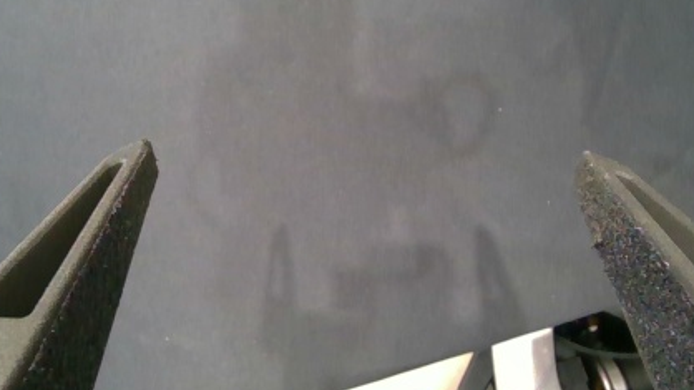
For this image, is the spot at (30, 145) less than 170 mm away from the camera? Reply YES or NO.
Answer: NO.
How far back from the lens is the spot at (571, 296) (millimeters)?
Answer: Around 283 mm.
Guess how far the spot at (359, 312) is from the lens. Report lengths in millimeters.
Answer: Around 289 mm.
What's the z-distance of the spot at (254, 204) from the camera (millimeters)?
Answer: Around 296 mm.
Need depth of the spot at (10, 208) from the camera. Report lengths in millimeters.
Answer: Around 303 mm.
